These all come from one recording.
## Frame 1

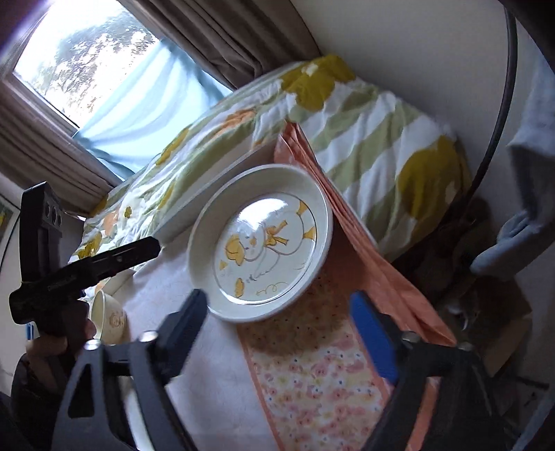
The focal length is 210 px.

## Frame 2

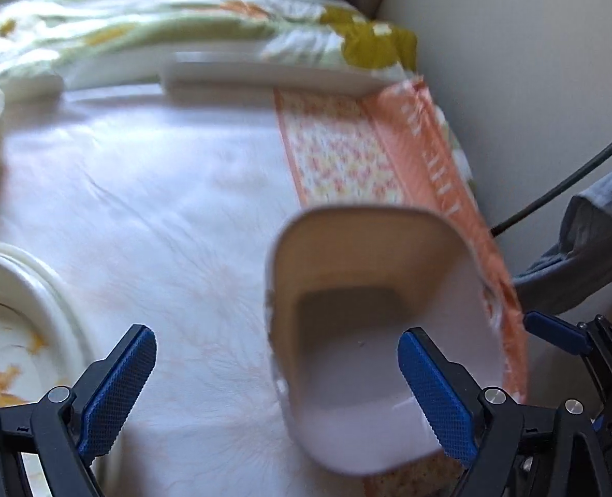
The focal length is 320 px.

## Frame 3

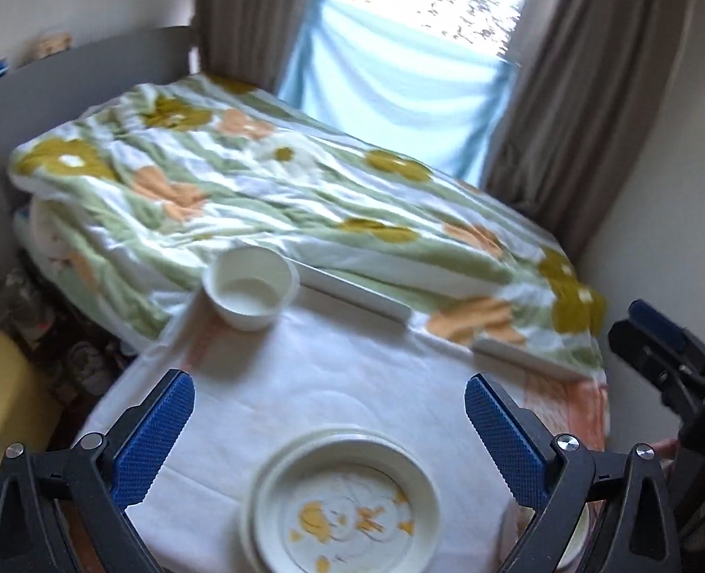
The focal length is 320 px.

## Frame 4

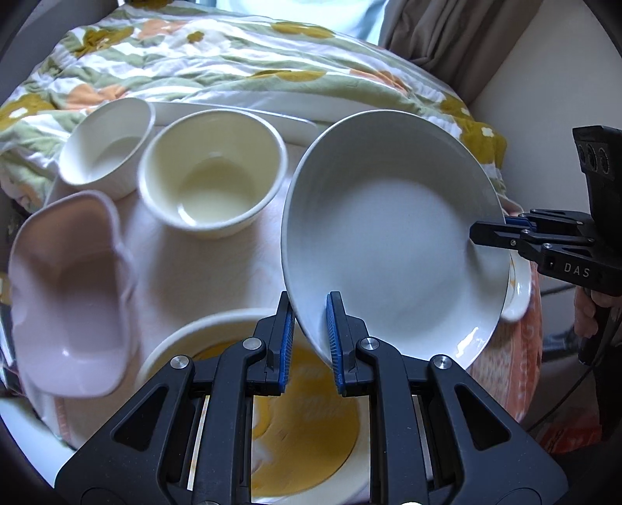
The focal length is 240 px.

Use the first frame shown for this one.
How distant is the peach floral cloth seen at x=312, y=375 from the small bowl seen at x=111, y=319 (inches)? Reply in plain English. I get 13.5 inches.
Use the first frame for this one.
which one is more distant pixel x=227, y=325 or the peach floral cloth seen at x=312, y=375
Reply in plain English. Pixel x=227, y=325, by depth.
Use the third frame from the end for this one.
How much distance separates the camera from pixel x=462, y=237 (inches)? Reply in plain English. 7.8 inches from the camera.
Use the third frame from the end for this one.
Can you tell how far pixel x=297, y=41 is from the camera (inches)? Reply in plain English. I'd say 24.1 inches.
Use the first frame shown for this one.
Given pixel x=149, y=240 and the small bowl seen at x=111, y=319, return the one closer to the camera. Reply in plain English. Pixel x=149, y=240 is closer.
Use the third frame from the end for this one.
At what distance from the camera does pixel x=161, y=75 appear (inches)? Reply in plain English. Maybe 9.7 inches.
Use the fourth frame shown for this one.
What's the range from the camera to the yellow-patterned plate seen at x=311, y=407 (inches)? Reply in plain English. The depth is 6.1 inches.
